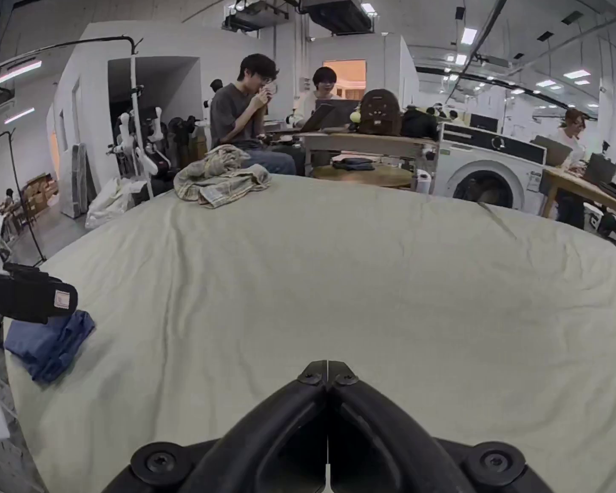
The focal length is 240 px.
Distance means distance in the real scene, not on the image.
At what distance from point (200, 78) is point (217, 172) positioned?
4474 millimetres

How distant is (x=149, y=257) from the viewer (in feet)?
1.50

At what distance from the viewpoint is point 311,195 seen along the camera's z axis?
763 millimetres

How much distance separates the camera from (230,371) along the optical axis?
0.24 metres

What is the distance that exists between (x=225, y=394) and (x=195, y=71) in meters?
5.36

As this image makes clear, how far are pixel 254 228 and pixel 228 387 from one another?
38.1cm

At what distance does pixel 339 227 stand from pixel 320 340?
315 mm

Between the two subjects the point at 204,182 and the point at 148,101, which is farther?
the point at 148,101

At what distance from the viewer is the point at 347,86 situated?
5.10 meters

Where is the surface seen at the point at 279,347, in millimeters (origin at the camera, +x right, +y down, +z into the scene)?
(-36, 119, 270)

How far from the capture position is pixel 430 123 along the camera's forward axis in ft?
3.68

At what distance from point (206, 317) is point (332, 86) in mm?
2081

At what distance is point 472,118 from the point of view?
5.15 meters

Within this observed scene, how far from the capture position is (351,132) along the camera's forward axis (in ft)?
4.07

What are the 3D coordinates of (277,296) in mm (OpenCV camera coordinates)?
(-46, 73, 349)

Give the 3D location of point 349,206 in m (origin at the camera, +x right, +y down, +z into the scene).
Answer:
(0.115, -0.113, 0.667)

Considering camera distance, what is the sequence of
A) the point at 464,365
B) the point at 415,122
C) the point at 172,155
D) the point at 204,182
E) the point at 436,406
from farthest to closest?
1. the point at 172,155
2. the point at 415,122
3. the point at 204,182
4. the point at 464,365
5. the point at 436,406

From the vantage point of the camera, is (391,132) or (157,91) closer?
(391,132)

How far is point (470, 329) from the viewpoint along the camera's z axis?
0.864 ft

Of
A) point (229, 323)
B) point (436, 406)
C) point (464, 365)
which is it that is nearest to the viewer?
point (436, 406)

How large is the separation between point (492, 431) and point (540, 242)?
58.1 centimetres

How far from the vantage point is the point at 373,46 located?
4.29 m
